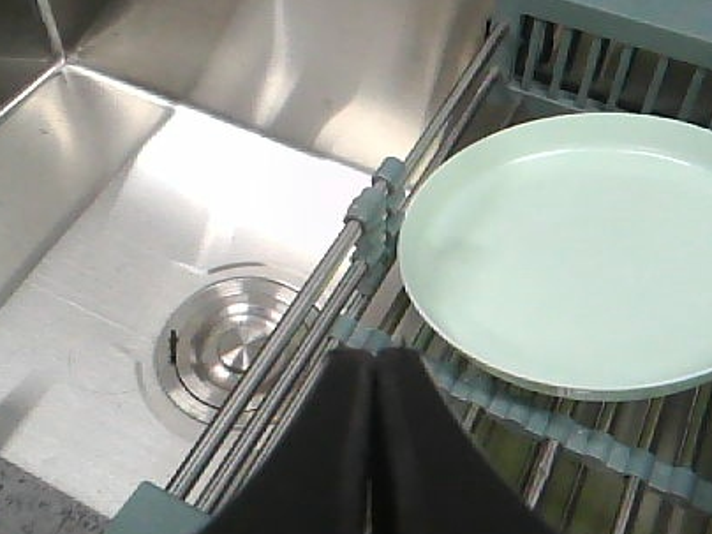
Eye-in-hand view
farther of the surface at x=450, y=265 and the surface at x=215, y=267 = the surface at x=215, y=267
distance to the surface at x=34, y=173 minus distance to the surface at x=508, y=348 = 26.5 centimeters
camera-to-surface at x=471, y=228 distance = 43.8 centimeters
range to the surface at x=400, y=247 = 40.9 centimeters
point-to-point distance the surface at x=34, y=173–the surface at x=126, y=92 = 10.0 centimeters
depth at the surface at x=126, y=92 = 69.5 centimeters
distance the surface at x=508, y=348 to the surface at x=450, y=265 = 5.7 centimeters
